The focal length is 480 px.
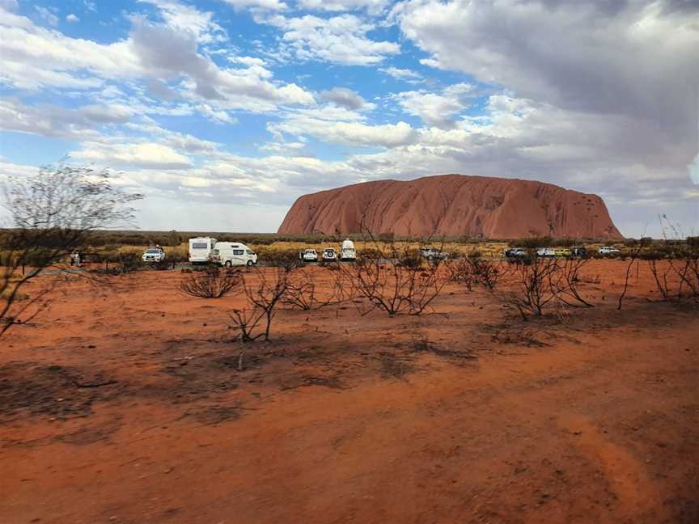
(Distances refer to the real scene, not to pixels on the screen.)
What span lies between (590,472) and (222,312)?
10163 millimetres

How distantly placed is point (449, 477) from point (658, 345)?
6.22 meters

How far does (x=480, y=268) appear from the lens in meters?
19.7

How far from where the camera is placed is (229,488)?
3691 millimetres

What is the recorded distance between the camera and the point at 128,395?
5.83 metres

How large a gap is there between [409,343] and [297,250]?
137 ft

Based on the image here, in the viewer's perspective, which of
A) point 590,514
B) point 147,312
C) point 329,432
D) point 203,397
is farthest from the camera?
point 147,312

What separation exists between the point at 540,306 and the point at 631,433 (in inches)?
250

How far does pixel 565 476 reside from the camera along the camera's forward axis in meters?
3.82

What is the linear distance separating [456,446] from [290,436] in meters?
1.58

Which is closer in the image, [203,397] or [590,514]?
[590,514]

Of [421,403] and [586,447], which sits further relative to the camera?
[421,403]

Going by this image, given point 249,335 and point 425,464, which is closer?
point 425,464

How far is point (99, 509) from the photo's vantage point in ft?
11.2

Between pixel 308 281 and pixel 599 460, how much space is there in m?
17.7

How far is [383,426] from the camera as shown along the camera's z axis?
4844 millimetres

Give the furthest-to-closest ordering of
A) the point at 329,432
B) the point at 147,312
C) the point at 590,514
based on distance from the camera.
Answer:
the point at 147,312, the point at 329,432, the point at 590,514

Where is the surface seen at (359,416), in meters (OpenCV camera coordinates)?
(0.11, 1.66, 5.11)

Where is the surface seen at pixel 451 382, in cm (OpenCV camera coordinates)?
(134, 158, 621)

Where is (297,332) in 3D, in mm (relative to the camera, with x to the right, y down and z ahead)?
(-1048, 1421, 9562)

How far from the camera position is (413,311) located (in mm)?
12016

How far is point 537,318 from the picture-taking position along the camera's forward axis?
10.7m

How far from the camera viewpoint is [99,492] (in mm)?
3639
